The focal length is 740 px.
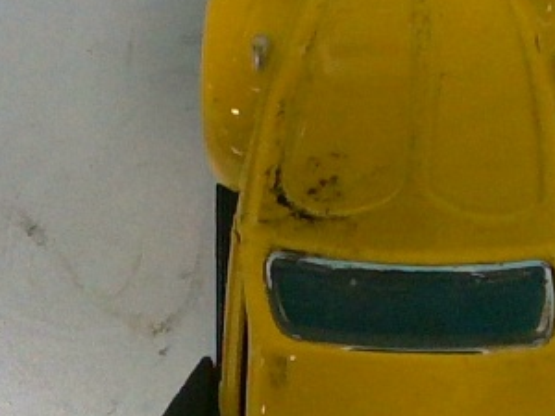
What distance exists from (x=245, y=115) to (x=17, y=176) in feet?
0.138

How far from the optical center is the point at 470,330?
0.240ft

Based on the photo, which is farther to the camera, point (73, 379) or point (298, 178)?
point (73, 379)

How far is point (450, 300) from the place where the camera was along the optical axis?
2.91 inches

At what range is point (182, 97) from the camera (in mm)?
103

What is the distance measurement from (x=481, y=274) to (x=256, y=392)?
0.026m

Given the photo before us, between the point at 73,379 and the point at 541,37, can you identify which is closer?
the point at 541,37

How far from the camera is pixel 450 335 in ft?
0.238

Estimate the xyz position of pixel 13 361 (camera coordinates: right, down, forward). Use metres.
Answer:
(-0.039, 0.023, 0.110)

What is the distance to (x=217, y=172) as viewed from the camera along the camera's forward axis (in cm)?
8.6

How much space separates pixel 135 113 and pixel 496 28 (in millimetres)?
51

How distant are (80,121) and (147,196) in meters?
0.014

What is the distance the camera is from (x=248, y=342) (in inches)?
2.93

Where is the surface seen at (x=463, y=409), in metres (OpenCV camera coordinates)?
(0.018, 0.020, 0.071)

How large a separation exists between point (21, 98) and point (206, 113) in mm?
34

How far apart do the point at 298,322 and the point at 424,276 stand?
0.014 metres

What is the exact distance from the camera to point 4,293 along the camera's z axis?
108mm

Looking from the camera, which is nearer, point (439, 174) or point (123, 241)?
point (439, 174)

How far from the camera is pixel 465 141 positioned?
7.4cm

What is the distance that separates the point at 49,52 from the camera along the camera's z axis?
10.0cm

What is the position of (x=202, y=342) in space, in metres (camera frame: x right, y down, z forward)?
(-0.011, 0.020, 0.111)
